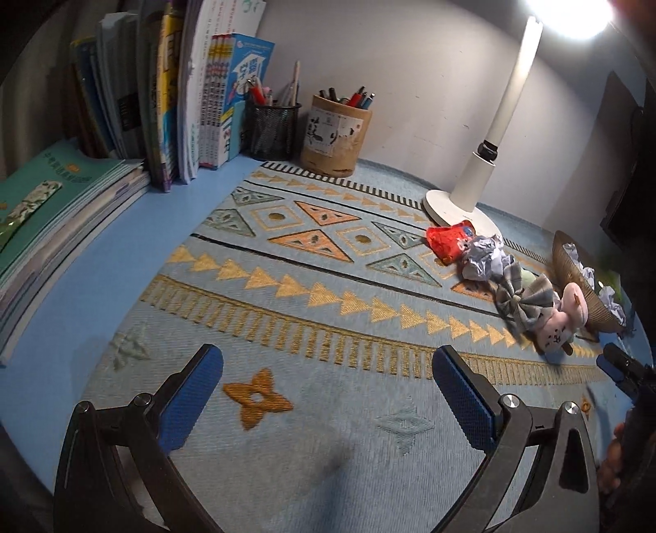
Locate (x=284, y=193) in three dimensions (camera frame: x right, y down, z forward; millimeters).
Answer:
(-53, -106, 315)

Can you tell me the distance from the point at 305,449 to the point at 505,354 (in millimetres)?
214

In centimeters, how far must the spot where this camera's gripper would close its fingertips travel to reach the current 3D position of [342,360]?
5.0

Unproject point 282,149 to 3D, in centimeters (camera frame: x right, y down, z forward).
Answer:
(-7.1, -21.0, 38.3)

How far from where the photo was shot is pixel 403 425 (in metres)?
0.143

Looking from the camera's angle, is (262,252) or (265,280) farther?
(262,252)

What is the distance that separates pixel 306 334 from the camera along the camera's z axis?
18.0 cm

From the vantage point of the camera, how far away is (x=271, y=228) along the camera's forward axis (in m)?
0.258

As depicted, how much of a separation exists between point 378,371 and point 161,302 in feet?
0.570

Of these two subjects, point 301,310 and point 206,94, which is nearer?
point 301,310

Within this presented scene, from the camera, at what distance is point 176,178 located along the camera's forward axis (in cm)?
29.6

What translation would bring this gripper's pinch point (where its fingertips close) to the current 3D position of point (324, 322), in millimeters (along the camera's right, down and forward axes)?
(0, 2, 61)

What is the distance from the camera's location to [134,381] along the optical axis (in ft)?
0.396

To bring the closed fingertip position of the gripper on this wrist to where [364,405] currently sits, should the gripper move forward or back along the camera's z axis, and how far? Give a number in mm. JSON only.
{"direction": "forward", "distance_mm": 19}

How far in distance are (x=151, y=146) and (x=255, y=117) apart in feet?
0.589

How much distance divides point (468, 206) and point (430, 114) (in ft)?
0.580

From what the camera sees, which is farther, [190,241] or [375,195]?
[375,195]

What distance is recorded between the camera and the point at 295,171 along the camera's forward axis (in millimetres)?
370

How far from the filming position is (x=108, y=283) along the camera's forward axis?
0.533 ft

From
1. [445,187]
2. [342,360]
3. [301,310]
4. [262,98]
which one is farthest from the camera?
[445,187]

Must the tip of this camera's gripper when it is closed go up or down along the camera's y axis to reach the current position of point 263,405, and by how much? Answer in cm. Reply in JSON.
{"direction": "down", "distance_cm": 4.6}

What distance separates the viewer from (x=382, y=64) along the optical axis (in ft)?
1.008

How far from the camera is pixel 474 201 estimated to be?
37.2cm

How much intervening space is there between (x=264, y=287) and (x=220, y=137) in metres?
0.248

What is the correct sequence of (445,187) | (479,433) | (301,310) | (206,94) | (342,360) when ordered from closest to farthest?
(479,433) < (342,360) < (301,310) < (206,94) < (445,187)

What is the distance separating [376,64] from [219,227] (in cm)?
36.7

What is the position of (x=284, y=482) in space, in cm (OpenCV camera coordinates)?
(-2.3, 11.8, 10.6)
